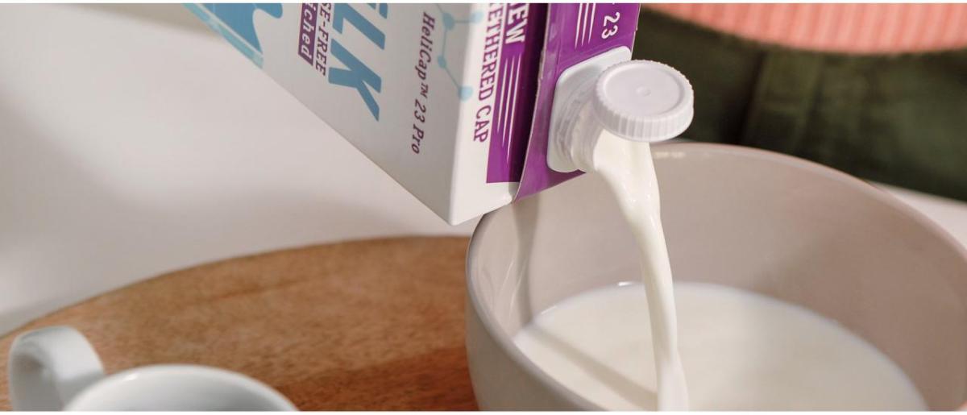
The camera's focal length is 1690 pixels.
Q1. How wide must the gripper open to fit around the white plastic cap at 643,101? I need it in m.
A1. 0.026 metres

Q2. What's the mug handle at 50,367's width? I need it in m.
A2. 0.029 metres

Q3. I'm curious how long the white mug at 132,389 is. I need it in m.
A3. 0.090 metres

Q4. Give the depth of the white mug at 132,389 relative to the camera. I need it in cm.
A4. 52.9 centimetres

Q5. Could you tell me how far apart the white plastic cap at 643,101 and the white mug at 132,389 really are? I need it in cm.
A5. 18.7 centimetres

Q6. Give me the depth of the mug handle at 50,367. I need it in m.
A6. 0.530 metres

